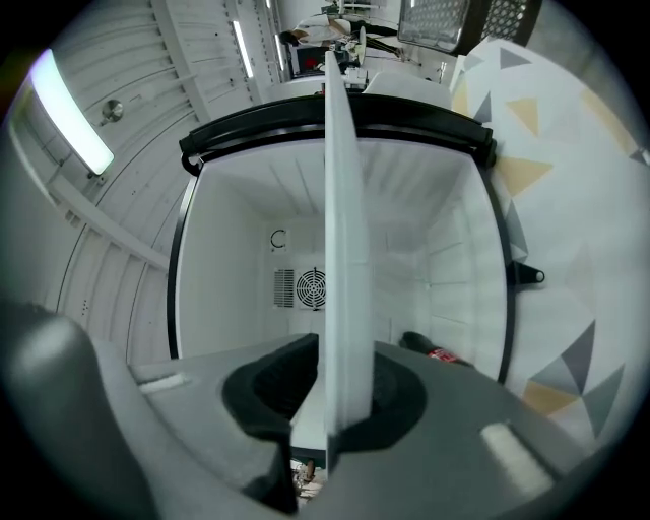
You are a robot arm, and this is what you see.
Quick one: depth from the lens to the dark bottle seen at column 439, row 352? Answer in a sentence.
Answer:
In camera coordinates, the dark bottle seen at column 439, row 352 has a depth of 182 mm.
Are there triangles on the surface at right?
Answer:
Yes, there are.
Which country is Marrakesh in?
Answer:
Morocco
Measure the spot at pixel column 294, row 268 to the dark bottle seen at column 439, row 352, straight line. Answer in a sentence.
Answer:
The Euclidean distance from the spot at pixel column 294, row 268 to the dark bottle seen at column 439, row 352 measures 331 mm.
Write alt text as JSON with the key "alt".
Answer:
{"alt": "Fisheye view from a gripper over an open white compartment with a round vent and a dark bottle inside, beside a surface with a triangle pattern."}
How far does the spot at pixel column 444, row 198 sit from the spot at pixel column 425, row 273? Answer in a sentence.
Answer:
The estimated distance from the spot at pixel column 444, row 198 to the spot at pixel column 425, row 273 is 160 mm.
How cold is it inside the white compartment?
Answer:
I can't tell its temperature from a photo.
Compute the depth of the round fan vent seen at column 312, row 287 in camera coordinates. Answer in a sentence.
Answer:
In camera coordinates, the round fan vent seen at column 312, row 287 has a depth of 348 mm.
